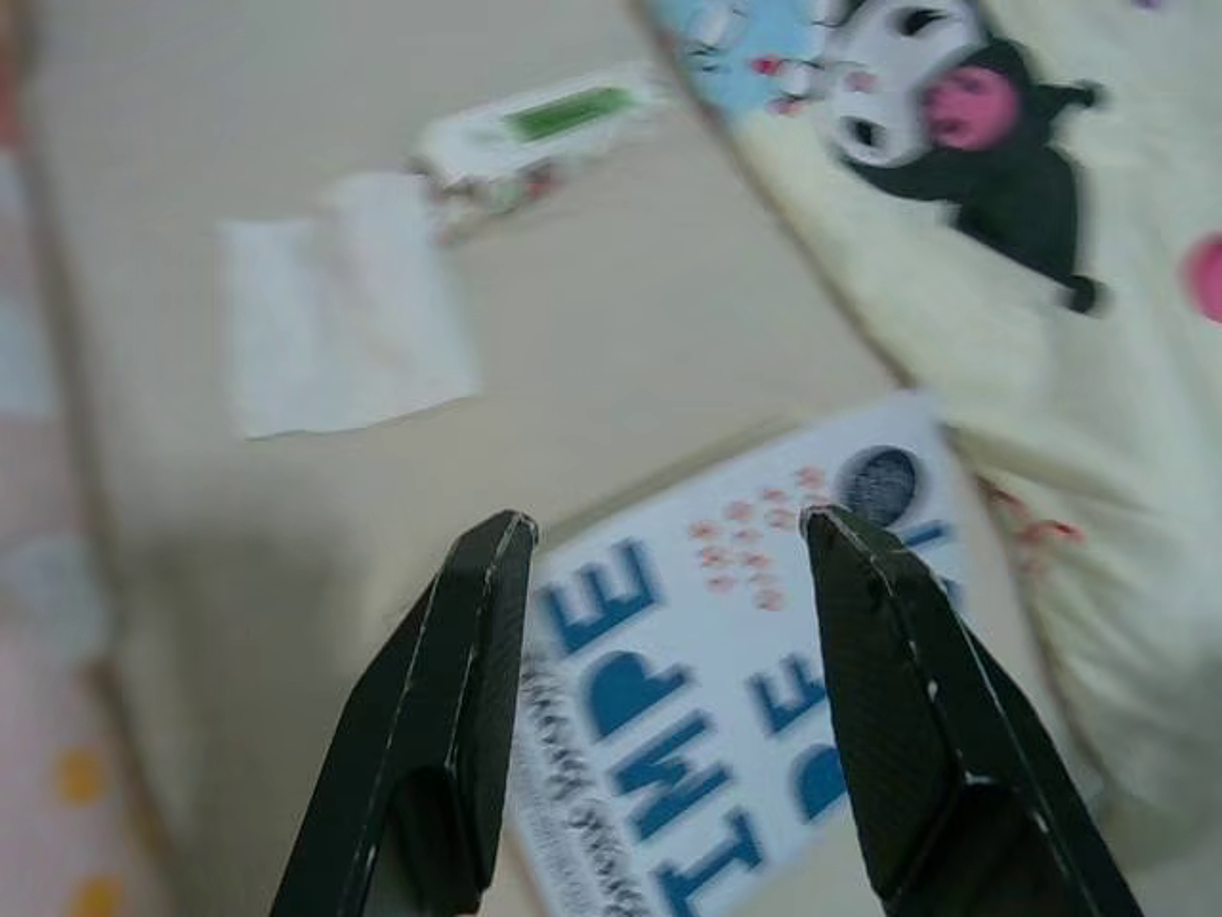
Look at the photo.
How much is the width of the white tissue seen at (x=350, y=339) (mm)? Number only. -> 82
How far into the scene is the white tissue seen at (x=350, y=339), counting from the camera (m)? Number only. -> 0.296
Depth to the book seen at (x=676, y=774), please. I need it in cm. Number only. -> 26.5
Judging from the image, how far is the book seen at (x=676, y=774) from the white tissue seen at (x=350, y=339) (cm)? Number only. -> 19.9
